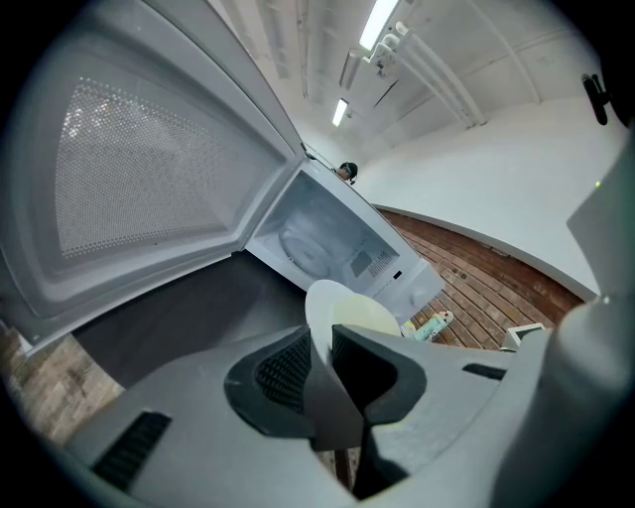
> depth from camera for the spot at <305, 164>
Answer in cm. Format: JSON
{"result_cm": 25.7}
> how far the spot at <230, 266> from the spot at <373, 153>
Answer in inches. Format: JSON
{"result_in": 188.3}
